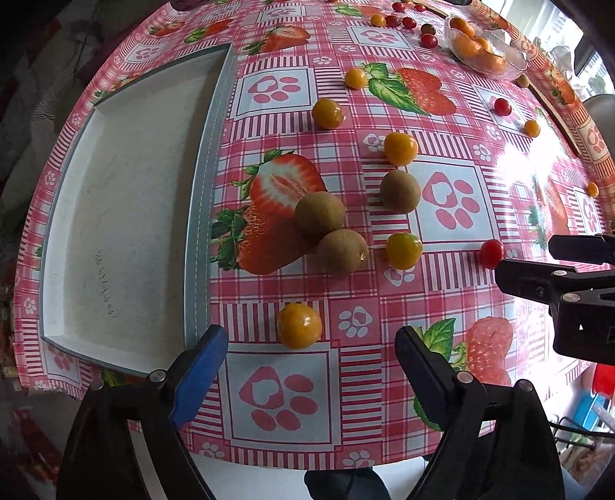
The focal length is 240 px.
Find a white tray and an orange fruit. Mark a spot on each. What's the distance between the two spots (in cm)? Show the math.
White tray: at (125, 266), depth: about 14.3 cm
Orange fruit: at (298, 323), depth: about 11.3 cm
Gap in the image plane: about 14.0 cm
Depth gap = 14.3 - 11.3 = 3.0 cm
Total distance = sqrt(gap in the image plane^2 + depth gap^2) = sqrt(14.0^2 + 3.0^2) = 14.3 cm
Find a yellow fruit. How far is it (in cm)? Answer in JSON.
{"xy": [400, 146], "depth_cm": 13.0}
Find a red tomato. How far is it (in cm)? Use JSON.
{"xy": [492, 250], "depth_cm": 11.8}
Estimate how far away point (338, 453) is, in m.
0.111
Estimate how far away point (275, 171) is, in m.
0.152
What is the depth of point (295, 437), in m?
0.117
